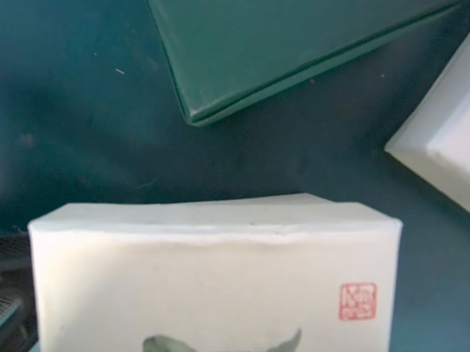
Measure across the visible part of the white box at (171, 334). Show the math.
Actual size ≈ 8.6 cm
Edge pixels: (39, 334), (388, 334)
Apparent size = 388 − 39 = 349 px
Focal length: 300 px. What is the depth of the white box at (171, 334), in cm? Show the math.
Distance from the camera = focal length × actual size / apparent size = 300 × 8.6 / 349 = 7.4 cm
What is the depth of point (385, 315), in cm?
7.3
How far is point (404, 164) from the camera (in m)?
0.117
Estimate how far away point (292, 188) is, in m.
0.122
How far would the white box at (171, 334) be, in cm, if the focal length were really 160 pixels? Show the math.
Distance from the camera = focal length × actual size / apparent size = 160 × 8.6 / 349 = 3.9 cm
